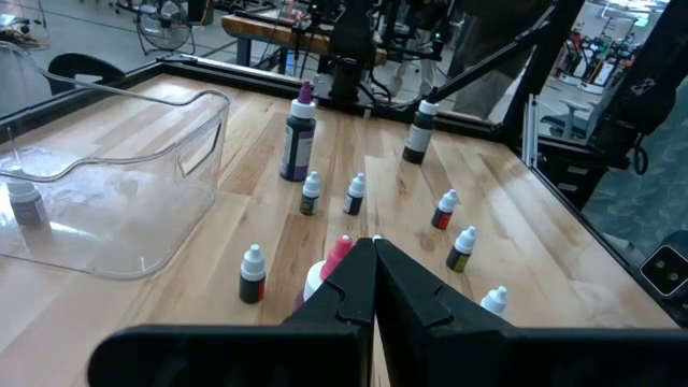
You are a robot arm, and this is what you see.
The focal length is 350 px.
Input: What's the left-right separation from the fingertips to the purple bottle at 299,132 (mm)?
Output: Probably 66 mm to the left.
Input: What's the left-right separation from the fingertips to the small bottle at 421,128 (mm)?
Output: Probably 102 mm to the right.
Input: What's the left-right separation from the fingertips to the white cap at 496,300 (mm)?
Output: Probably 102 mm to the right.
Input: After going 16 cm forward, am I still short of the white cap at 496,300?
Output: No.
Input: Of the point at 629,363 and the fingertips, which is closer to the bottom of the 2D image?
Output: The point at 629,363 is closer to the bottom edge than the fingertips.
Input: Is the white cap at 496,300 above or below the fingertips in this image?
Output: The white cap at 496,300 appears below the fingertips in the image.
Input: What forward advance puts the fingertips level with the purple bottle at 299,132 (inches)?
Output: 11.9 in from the fingertips.
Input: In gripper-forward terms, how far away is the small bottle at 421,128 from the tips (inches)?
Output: About 17.1 in along the axis.
